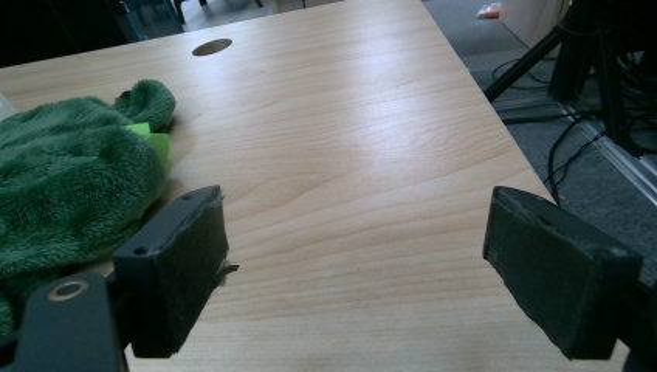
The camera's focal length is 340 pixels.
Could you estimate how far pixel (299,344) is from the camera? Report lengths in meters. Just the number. 0.127
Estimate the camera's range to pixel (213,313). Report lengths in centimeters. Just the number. 14.3
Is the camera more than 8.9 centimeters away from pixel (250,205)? yep
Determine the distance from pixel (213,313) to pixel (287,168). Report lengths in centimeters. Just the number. 9.4
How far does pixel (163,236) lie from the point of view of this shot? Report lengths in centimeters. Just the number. 6.8
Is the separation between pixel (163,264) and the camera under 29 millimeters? nope
